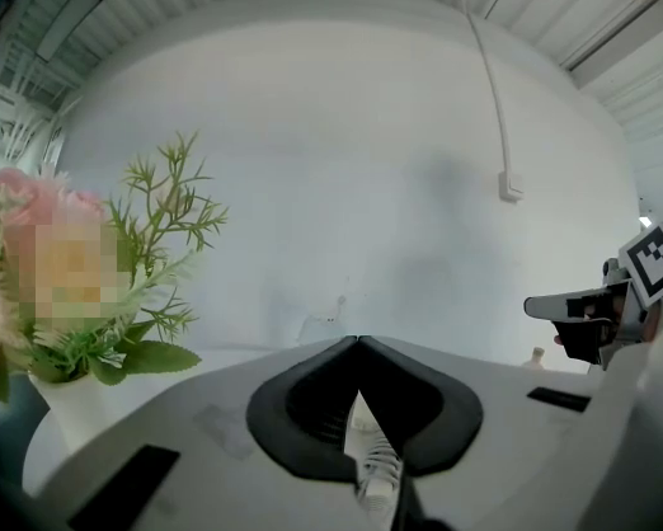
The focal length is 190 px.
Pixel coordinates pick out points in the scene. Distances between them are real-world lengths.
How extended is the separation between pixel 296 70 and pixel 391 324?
91.0 centimetres

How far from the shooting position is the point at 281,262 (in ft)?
1.744

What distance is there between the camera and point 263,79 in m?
0.490

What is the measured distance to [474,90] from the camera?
432 millimetres

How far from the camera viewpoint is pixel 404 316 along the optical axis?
522 millimetres

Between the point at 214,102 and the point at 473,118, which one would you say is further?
the point at 214,102

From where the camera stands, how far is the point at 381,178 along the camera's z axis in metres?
0.497

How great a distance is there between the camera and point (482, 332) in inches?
19.97

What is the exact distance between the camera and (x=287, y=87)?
488 millimetres

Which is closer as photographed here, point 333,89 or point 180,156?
point 333,89

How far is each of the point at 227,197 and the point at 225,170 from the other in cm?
9.0

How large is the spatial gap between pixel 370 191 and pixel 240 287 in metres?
0.465

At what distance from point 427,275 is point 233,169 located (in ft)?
2.183

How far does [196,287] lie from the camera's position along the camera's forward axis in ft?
1.819

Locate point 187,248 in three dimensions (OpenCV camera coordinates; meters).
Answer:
(-0.464, -0.045, 0.548)

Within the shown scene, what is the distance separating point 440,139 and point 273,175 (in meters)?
0.533

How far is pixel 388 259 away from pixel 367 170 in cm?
26.2

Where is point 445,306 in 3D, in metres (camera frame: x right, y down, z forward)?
(0.334, 0.130, 0.512)

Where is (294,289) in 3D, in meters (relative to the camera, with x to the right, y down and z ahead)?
(-0.104, 0.066, 0.534)

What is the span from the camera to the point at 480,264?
0.494 m

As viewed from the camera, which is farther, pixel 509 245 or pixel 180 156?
pixel 180 156
